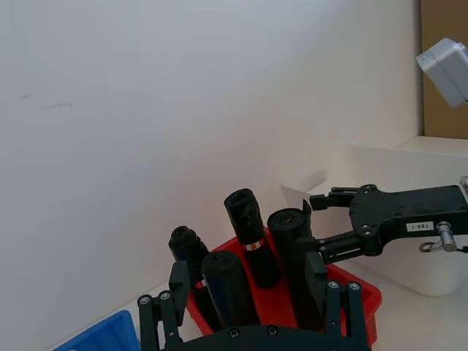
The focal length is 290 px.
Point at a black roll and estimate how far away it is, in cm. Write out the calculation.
Position in the image: (241, 204)
Edge pixels: (240, 243), (265, 234)
Span in the image = sqrt((265 - 240)^2 + (243 - 234)^2) = 27 px
Real span: about 3.8 cm
Depth = focal length * real span / span in the image = 290 * 3.8 / 27 = 40.8 cm
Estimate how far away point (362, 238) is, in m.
0.254
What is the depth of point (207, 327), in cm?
32.9
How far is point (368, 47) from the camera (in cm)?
69.3
